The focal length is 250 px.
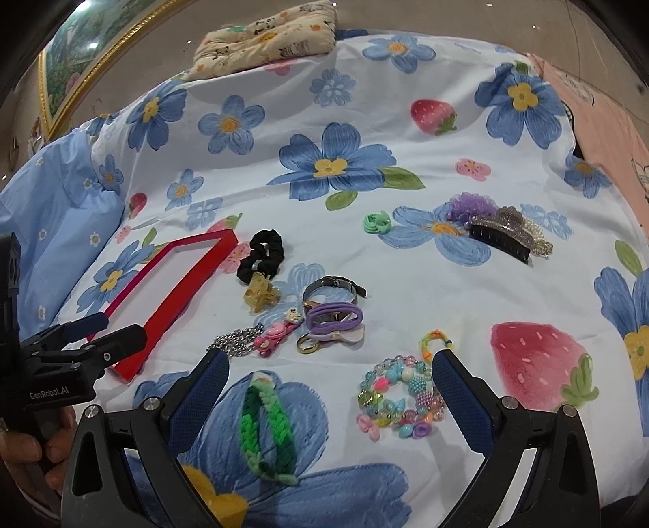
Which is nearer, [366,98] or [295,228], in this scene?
[295,228]

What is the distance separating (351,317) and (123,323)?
387 mm

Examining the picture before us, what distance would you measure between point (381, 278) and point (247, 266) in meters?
0.171

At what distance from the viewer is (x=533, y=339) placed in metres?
0.159

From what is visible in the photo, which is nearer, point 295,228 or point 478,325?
point 478,325

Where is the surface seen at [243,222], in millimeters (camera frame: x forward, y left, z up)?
(444, 162, 106)

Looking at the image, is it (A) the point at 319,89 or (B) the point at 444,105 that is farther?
(A) the point at 319,89

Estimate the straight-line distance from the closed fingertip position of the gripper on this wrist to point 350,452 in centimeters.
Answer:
8.0

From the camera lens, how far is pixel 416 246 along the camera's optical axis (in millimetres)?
278

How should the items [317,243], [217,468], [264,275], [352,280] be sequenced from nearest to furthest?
[217,468], [352,280], [264,275], [317,243]

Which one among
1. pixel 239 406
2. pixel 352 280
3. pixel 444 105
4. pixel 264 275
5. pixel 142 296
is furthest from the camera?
pixel 444 105

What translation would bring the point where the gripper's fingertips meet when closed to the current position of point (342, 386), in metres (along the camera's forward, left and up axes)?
(0.051, -0.009, -0.046)

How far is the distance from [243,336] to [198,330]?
68mm

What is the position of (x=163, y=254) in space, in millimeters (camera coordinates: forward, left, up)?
(454, 359, 52)

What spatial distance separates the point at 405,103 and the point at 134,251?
780 mm

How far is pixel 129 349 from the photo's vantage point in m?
0.119

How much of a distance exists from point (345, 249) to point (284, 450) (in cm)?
23.5

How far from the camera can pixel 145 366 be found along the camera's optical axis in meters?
0.227

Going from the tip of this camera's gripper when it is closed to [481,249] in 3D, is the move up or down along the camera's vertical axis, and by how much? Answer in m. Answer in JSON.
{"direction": "up", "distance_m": 0.070}

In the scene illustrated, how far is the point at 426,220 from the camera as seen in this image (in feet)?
1.092

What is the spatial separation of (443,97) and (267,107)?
0.435m

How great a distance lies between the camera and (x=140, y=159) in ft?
1.833

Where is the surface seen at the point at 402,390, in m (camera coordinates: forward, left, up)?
(0.166, -0.054, -0.081)

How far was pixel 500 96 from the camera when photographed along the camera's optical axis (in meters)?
0.369

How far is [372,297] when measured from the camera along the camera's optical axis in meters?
0.247

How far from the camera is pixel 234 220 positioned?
46.3cm

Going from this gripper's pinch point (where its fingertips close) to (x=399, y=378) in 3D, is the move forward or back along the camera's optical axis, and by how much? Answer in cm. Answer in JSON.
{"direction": "forward", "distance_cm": 4.5}
